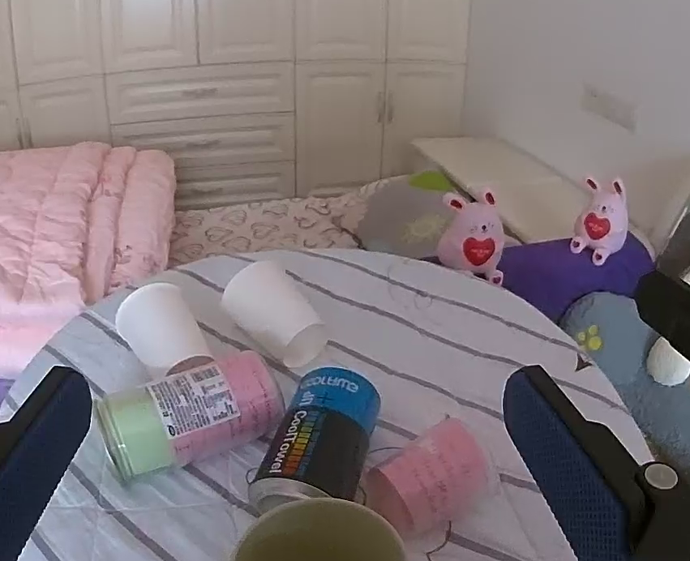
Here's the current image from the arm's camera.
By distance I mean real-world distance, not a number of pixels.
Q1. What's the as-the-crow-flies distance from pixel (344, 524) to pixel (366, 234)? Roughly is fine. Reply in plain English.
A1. 1256 mm

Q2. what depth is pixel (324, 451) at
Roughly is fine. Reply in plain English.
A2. Approximately 296 mm.

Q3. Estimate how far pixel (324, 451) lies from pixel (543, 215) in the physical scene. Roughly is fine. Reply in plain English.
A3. It comes to 1203 mm.

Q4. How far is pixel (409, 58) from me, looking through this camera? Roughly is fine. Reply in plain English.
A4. Its depth is about 1999 mm.

